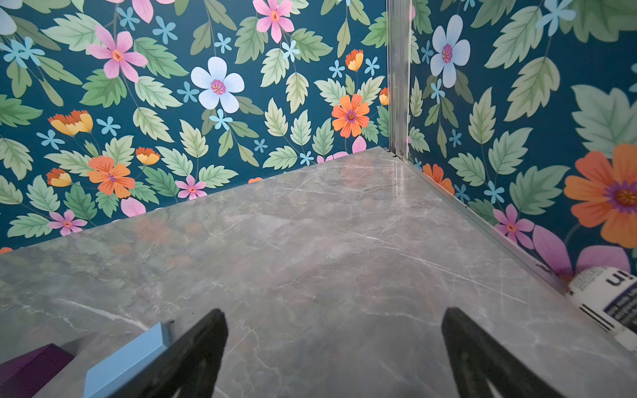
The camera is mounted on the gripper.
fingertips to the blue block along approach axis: 5.0 cm
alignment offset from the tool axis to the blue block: 19.3 cm left and 13.4 cm down
